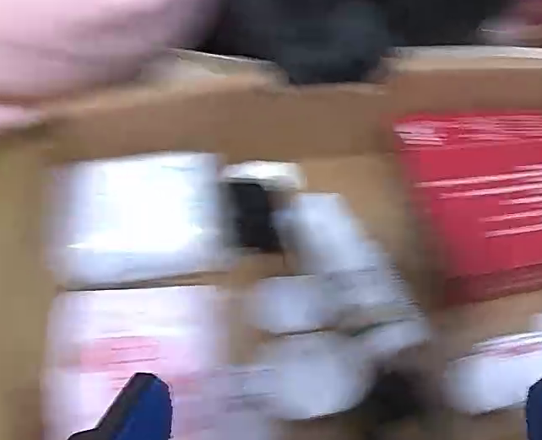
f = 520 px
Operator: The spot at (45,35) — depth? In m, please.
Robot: Approximately 0.250 m.
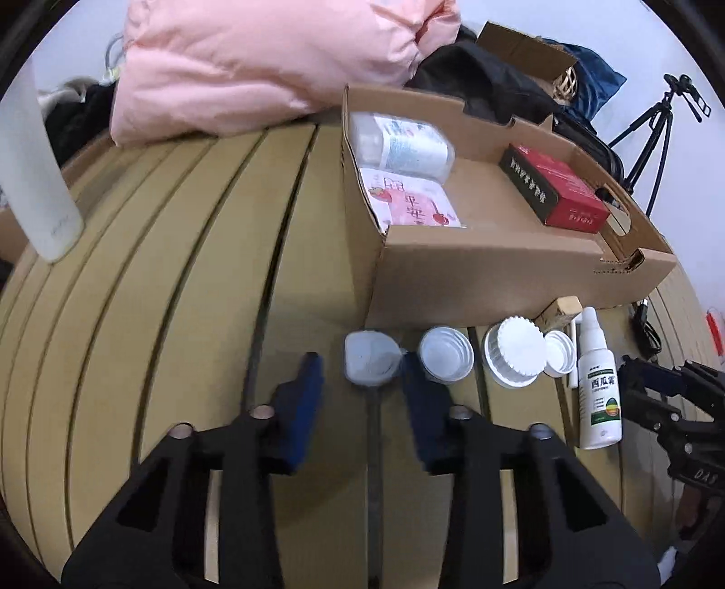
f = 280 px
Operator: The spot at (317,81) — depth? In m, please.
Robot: Approximately 0.222 m.
